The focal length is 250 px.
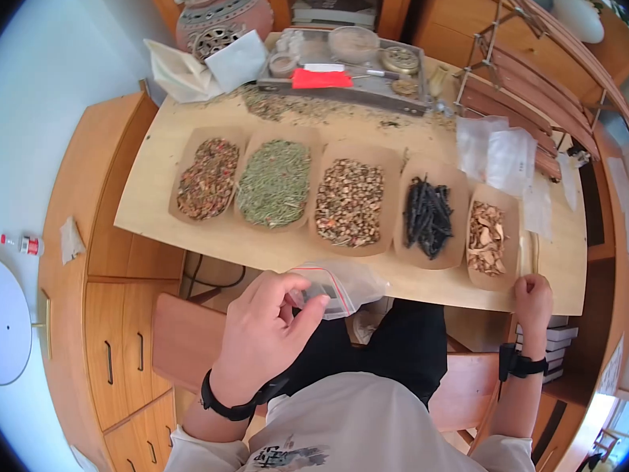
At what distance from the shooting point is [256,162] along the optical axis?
0.37 meters

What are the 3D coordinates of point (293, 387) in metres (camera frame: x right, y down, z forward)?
(-0.042, 0.292, 0.411)

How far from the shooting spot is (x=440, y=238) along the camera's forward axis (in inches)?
13.55

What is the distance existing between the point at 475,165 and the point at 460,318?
1.07 m

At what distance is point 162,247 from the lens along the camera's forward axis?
875mm

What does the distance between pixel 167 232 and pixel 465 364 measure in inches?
32.41

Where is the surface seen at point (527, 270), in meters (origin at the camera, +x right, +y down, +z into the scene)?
(0.400, 0.067, 0.332)

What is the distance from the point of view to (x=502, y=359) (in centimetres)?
30.0

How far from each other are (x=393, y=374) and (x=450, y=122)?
0.52 meters

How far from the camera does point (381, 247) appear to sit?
32.9 centimetres

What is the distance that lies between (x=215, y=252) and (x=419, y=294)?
0.32 metres

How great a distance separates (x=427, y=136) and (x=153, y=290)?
1.07 m

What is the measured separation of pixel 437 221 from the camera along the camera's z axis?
349mm

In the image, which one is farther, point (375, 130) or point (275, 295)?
point (375, 130)

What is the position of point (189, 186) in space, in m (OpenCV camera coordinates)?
(-0.204, -0.079, 0.360)

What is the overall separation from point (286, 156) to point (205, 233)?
0.18 meters

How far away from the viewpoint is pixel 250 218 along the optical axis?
0.34 meters

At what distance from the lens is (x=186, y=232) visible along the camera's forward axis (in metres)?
0.37

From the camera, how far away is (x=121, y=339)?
0.62 meters
